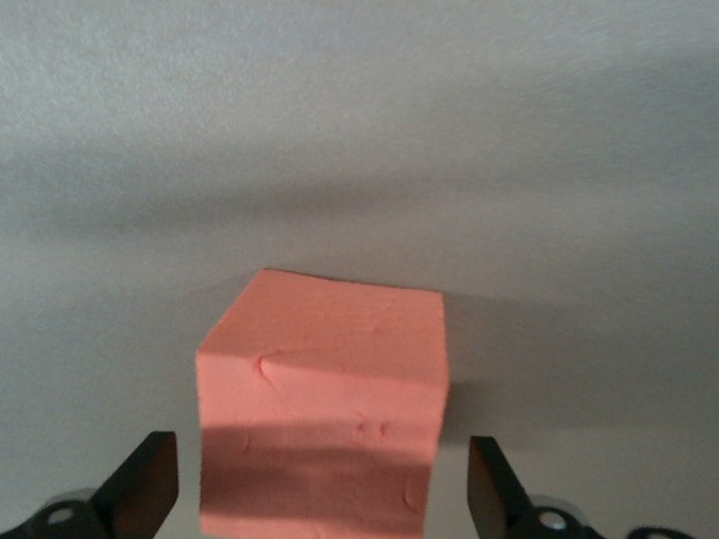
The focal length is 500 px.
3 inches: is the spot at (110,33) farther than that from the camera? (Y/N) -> Y
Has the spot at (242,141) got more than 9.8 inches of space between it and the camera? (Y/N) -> N
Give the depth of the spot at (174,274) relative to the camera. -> 6.9 inches
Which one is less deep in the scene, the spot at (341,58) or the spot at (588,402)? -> The spot at (341,58)
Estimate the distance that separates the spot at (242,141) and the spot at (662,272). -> 5.4 inches
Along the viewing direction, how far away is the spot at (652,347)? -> 6.5 inches
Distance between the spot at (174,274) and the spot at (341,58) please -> 3.6 inches
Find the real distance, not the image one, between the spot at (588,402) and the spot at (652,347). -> 1.1 inches
